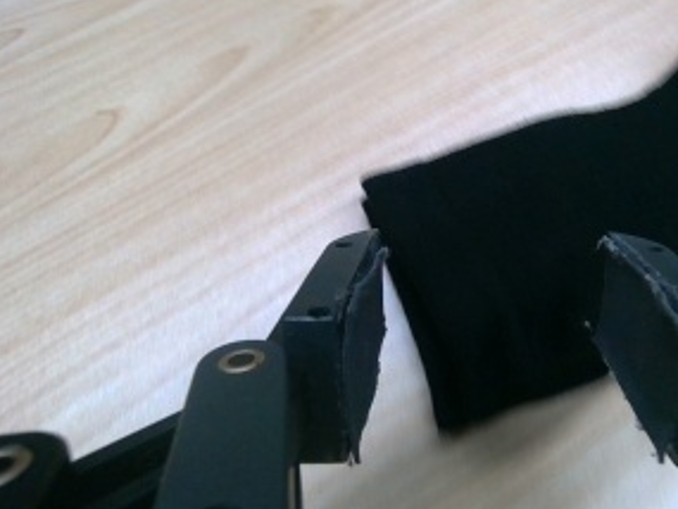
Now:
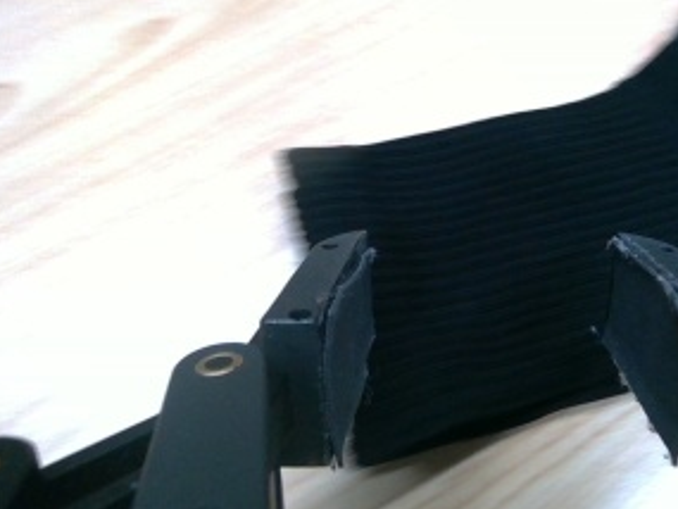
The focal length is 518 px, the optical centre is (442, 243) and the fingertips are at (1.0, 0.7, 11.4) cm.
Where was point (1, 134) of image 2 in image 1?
[110, 152]
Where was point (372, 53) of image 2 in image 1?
[428, 71]
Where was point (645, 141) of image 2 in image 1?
out of view
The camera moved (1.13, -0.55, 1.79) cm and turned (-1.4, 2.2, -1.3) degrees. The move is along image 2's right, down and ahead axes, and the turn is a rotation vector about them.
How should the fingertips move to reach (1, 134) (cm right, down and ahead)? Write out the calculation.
Match in image 1: (110, 152)
Lens distortion: small
With the camera's turn undone = (110, 152) rotated by (1.4, -2.2, 1.3) degrees = (82, 128)
Parallax in x = 82 - 1 = 81 px
Pixels from centre = 82 - 442 = -360 px
Depth = (focal length * move right - pixels from centre * move ahead) / parallax = (518 * 1.13 - (-360) * 1.79) / 81 = (585.34 - (-644.4)) / 81 = 1229.74 / 81 = 15.2 cm
Right of the camera: about -13.1 cm
Down from the camera: about -3.2 cm
From the fingertips = (right, down, depth) - fingertips = (-13.1, -3.2, 15.2) - (1.0, 0.7, 11.4) = (-14.1, -3.9, 3.8) cm
Would the fingertips close on that exact spot? no
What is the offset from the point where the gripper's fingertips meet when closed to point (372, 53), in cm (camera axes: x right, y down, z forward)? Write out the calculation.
Match in image 1: (428, 71)
Lens distortion: small
With the camera's turn undone = (428, 71) rotated by (1.4, -2.2, 1.3) degrees = (412, 56)
Parallax in x = 412 - 372 = 40 px
Pixels from centre = 412 - 442 = -30 px
Depth = (focal length * move right - pixels from centre * move ahead) / parallax = (518 * 1.13 - (-30) * 1.79) / 40 = (585.34 - (-53.7)) / 40 = 639.04 / 40 = 16.0 cm
Right of the camera = (x - centre x) * depth / focal length = (372 - 442) * 16.0 / 518 = -2.2 cm
Down from the camera = (y - centre y) * depth / focal length = (53 - 243) * 16.0 / 518 = -5.9 cm
From the fingertips = (right, down, depth) - fingertips = (-2.2, -5.9, 16.0) - (1.0, 0.7, 11.4) = (-3.2, -6.6, 4.6) cm
Would the fingertips close on that exact spot? no
